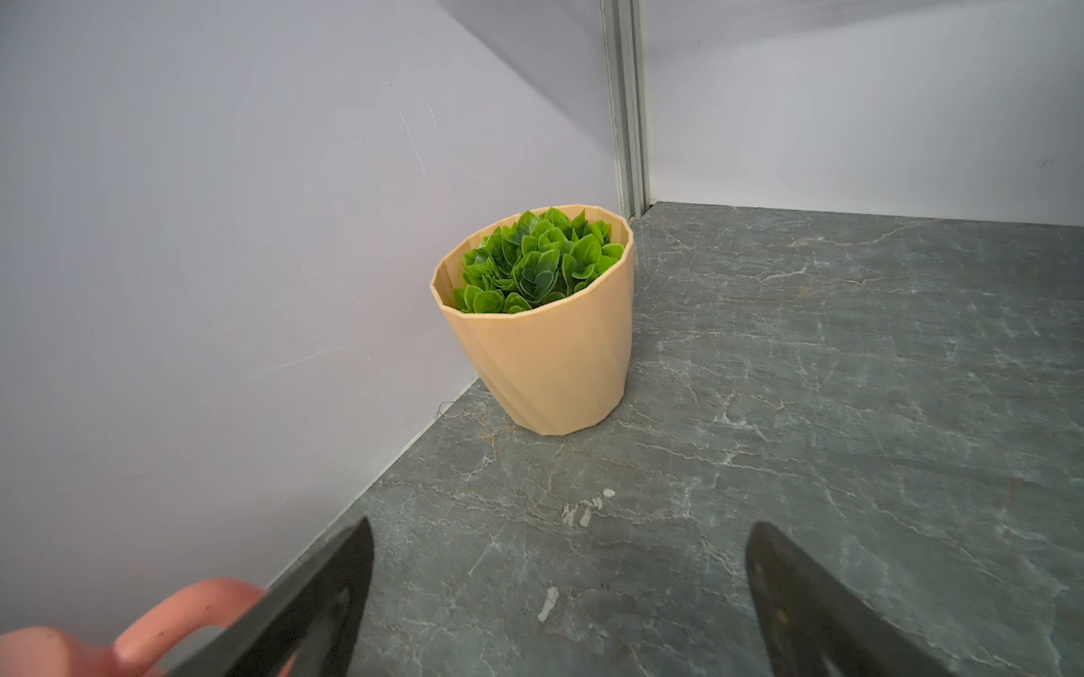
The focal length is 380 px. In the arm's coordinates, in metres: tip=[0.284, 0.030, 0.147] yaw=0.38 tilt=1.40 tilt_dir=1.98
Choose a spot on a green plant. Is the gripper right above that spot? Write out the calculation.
Green plant: pixel (545, 363)
Spot straight below the gripper: below the image
Offset right in the image ≈ -0.009 m
Offset up in the image ≈ 0.128 m
Image right, in the arm's axes = (cos(yaw), sin(yaw)) = (cos(0.38), sin(0.38)) = (0.929, 0.371)
Image up, in the arm's axes = (-sin(yaw), cos(yaw)) = (-0.371, 0.929)
Move = offset right · image right + offset up · image up = -0.009 · (0.929, 0.371) + 0.128 · (-0.371, 0.929) = (-0.056, 0.116) m
Goal = tip + move = (0.284, 0.030) + (-0.056, 0.116) = (0.228, 0.146) m
Length of the move = √((-0.056)² + 0.116²) = 0.129 m
Lined up (within 0.02 m)? 0.129 ≥ 0.02, so no
